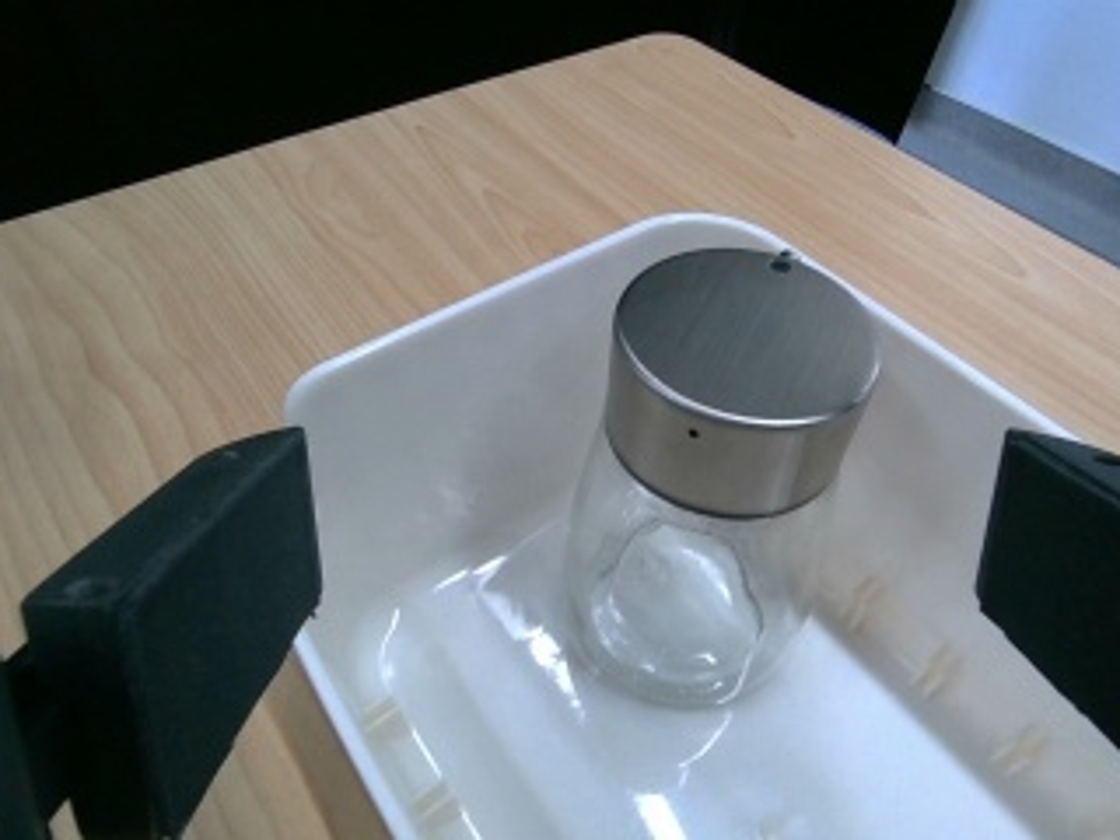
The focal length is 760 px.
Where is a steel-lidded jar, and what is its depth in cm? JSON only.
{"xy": [743, 372], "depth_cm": 13.4}
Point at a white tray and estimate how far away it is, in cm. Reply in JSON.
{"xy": [908, 736], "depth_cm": 19.7}
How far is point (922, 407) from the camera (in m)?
0.17
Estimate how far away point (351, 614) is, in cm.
20.6
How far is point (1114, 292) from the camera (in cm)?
32.8
